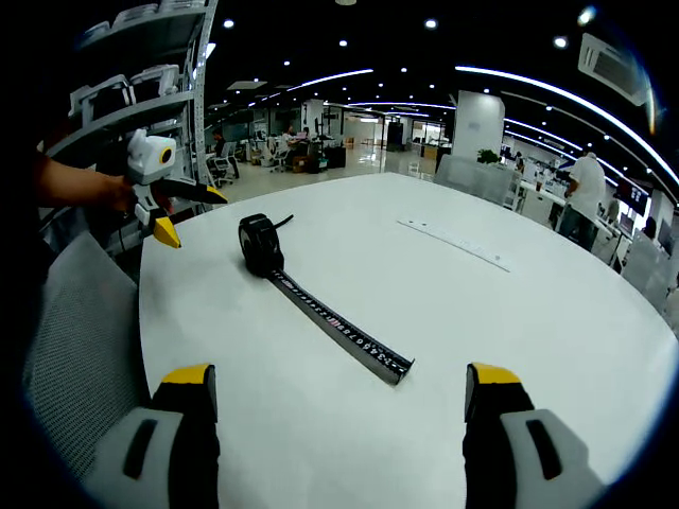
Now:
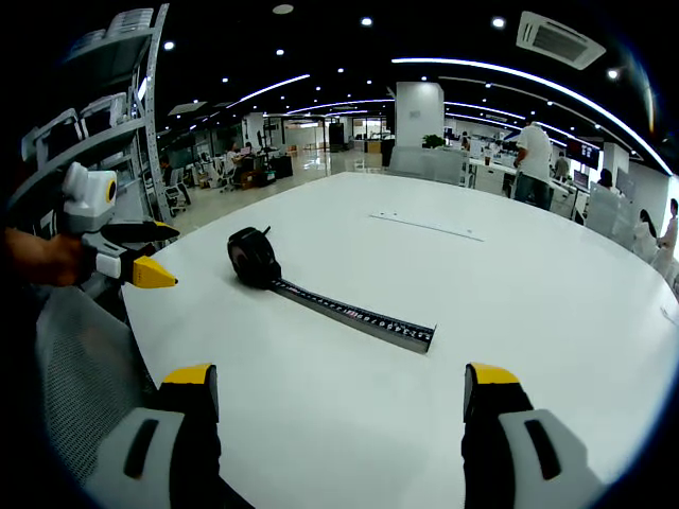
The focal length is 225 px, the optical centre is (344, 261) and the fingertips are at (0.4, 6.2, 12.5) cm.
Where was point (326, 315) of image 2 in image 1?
[310, 318]
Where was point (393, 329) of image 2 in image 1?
[368, 350]
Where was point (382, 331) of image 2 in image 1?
[358, 349]
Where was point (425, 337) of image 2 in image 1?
[399, 369]
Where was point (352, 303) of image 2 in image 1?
[342, 312]
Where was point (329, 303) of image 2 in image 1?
[316, 306]
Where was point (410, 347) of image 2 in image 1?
[380, 374]
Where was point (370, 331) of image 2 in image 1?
[347, 346]
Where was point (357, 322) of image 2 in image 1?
[336, 333]
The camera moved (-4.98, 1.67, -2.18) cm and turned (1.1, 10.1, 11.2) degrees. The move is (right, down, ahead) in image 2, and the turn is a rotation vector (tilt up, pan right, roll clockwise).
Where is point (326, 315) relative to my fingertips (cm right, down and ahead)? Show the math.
Match in image 1: (310, 318)
Lens distortion: small
Corrected for the turn = (310, 318) rotated by (-1.1, -10.1, -11.2) degrees = (281, 335)
Shift in x = 281 - 326 = -45 px
Pixels from centre = 281 - 344 = -63 px
Depth = (focal length × move right - pixels from centre × move ahead) / shift = (225 × (-4.98) - (-63) × (-2.18)) / (-45) = (-1120.5 - 137.34) / (-45) = -1257.84 / (-45) = 28.0 cm
Right of the camera ≈ -2.3 cm
Down from the camera ≈ 6.9 cm
Offset = (right, down, depth) - fingertips = (-2.3, 6.9, 28.0) - (0.4, 6.2, 12.5) = (-2.7, 0.7, 15.5) cm
Between the fingers? no
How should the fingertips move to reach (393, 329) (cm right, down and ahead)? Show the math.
Match in image 1: (368, 350)
Lens distortion: small
Corrected for the turn = (368, 350) rotated by (-1.1, -10.1, -11.2) degrees = (346, 352)
Shift in x = 346 - 393 = -47 px
Pixels from centre = 346 - 344 = 2 px
Depth = (focal length × move right - pixels from centre × move ahead) / shift = (225 × (-4.98) - 2 × (-2.18)) / (-47) = (-1120.5 - (-4.36)) / (-47) = -1116.14 / (-47) = 23.7 cm
Right of the camera ≈ 5.5 cm
Down from the camera ≈ 7.5 cm
Offset = (right, down, depth) - fingertips = (5.5, 7.5, 23.7) - (0.4, 6.2, 12.5) = (5.1, 1.3, 11.2) cm
Between the fingers? no
